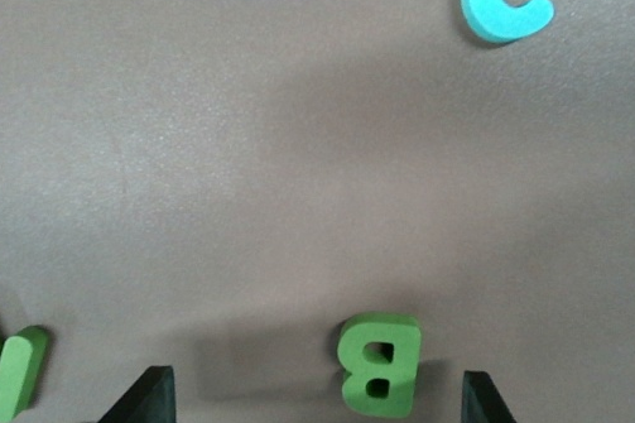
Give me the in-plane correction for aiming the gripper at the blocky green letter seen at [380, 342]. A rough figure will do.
Correction is 2 cm to the right and 2 cm up.
